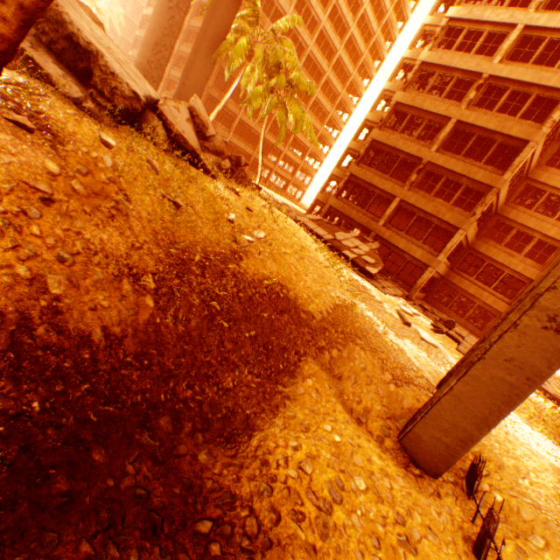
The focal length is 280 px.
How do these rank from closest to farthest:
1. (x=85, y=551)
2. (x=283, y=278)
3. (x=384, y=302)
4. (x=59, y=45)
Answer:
(x=85, y=551)
(x=59, y=45)
(x=283, y=278)
(x=384, y=302)

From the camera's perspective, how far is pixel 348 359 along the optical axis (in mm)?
8586

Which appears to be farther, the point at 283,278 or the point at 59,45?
the point at 283,278

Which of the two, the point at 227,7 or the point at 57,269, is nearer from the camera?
the point at 57,269

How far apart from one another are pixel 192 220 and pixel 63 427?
14.7 ft

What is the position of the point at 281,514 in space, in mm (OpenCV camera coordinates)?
(19, 3478, 4145)

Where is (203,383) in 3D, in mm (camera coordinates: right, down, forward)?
(-1465, 1985, 5359)

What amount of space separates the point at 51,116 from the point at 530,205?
33.6 meters

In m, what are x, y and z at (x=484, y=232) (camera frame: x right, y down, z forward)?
(15.94, -3.72, 21.84)

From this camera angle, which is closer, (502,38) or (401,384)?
(401,384)

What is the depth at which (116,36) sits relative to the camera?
50719 mm

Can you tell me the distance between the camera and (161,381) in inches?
181

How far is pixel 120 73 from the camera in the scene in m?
5.69

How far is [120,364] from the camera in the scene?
406cm

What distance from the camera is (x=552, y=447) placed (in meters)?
9.84

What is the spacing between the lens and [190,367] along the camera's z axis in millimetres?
5238

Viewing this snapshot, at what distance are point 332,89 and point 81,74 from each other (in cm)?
4641

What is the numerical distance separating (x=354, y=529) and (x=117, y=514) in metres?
3.68

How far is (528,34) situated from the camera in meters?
17.3

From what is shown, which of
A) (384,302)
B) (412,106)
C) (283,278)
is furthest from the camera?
(412,106)

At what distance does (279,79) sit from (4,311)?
1818cm

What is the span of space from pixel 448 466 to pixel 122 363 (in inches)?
296

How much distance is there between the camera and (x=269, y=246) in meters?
8.98
